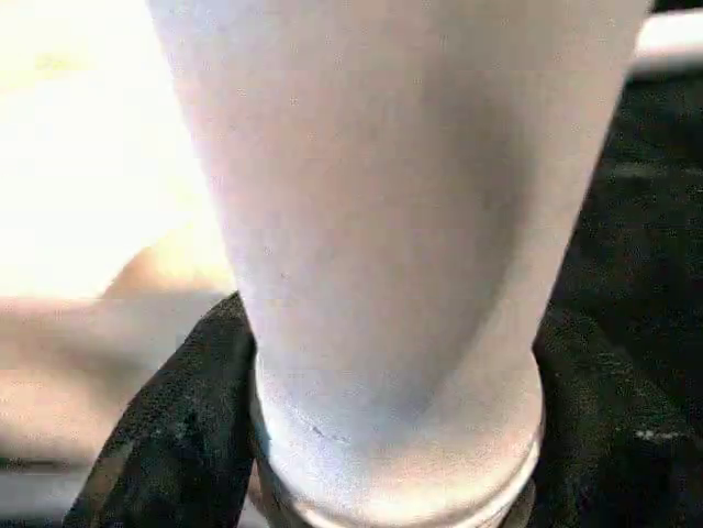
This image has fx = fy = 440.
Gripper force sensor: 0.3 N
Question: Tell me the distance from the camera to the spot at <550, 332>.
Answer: 80 mm

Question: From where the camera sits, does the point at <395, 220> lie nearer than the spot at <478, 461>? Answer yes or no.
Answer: Yes

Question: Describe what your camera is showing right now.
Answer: A large, pale, smooth tapered object fills the middle of the view between dark gripper fingers, with a very bright, blurry area on the left and a dark area on the right.

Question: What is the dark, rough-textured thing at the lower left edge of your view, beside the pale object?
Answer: A gripper finger

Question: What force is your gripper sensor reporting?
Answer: 0.3 N

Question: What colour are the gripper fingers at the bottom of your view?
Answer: They are black.

